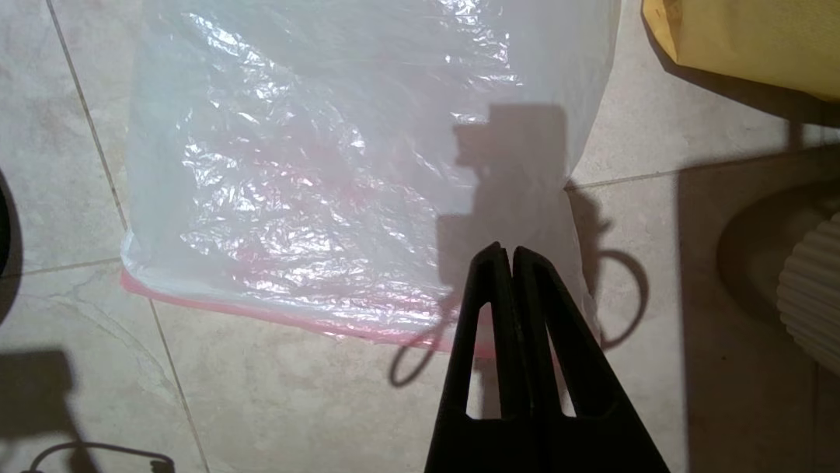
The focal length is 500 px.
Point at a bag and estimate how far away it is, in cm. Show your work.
Location: (360, 131)
Edges: (128, 154), (568, 176)
Size in pixels = sqrt((568 - 128)^2 + (176 - 154)^2) = 441 px
Actual size: about 33.7 cm
Depth = focal length * actual size / size in pixels = 500 * 33.7 / 441 = 38.2 cm
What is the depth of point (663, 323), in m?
0.47
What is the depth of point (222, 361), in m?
0.48
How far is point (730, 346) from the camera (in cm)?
47.4
